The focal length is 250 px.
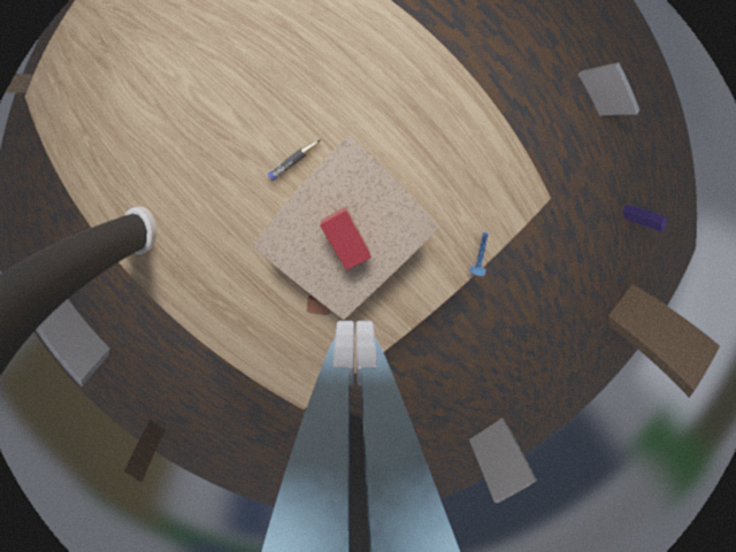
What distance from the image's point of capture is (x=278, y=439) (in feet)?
6.330

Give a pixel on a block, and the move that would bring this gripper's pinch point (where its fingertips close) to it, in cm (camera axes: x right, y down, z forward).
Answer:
(345,238), offset (-1.8, -6.3, 15.0)

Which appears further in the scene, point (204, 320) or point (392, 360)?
point (392, 360)

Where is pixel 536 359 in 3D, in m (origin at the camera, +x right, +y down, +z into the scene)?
(1.492, 0.738, 1.811)

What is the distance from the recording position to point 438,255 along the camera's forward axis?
1.373 ft

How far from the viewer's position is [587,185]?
1236 mm

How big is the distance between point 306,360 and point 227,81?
532 millimetres

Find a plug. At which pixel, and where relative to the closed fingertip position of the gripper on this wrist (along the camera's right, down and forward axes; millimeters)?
(316,306), offset (-81, 27, 309)

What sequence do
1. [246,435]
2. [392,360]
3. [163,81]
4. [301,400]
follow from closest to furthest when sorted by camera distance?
[163,81]
[301,400]
[392,360]
[246,435]

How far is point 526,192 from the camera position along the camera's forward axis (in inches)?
15.14

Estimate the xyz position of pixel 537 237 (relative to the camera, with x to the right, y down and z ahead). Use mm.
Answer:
(1088, -247, 1358)

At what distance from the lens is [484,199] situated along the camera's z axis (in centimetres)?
38.6

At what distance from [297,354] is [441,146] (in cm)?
45.8

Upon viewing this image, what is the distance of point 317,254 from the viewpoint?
30.4 cm

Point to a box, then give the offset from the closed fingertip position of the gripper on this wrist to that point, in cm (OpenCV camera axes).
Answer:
[373,214], offset (1.2, -9.6, 18.1)

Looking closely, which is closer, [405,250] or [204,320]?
[405,250]

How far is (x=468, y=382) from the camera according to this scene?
179.5 cm

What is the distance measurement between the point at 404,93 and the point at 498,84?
4.025 ft

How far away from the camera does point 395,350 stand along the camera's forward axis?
5.175ft

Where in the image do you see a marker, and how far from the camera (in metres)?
[291,160], 0.325 metres

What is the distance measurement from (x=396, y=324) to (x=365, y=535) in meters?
1.482

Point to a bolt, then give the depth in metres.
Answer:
[478, 261], 0.410 metres
